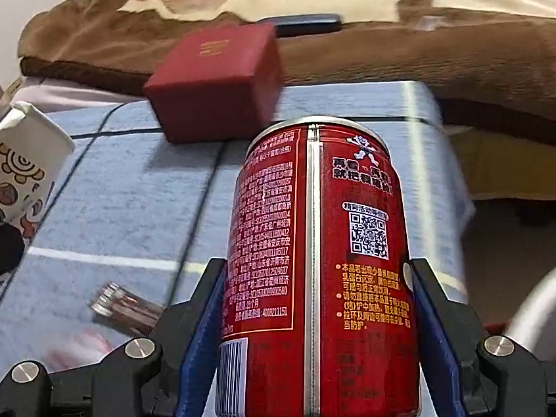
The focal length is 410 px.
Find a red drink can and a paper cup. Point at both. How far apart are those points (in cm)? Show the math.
Red drink can: pixel (317, 293), depth ≈ 8.1 cm
Paper cup: pixel (8, 188), depth ≈ 12.2 cm
Offset in the image plane ≈ 11.7 cm
Depth offset = 12.2 − 8.1 = 4.1 cm
Total distance = √(offset in the image plane² + depth offset²) = √(11.7² + 4.1²) = 12.4 cm
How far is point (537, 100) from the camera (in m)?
0.486
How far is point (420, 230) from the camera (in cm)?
24.7
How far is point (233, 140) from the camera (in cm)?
34.5
